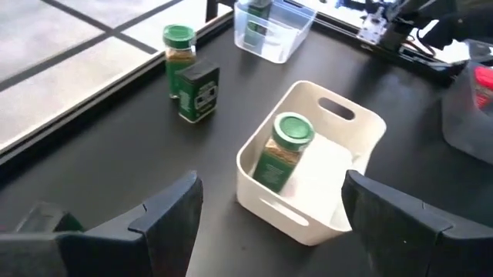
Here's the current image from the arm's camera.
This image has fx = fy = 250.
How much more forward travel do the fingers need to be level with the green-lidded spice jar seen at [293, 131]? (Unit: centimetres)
14.9 centimetres

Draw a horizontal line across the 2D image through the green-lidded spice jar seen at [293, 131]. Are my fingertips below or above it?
below

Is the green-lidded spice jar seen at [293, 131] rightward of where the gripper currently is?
yes

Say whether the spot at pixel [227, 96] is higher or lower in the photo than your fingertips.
higher

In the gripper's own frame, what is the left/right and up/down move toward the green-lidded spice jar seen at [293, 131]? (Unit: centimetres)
3.6 centimetres to the right, then 2.4 centimetres down

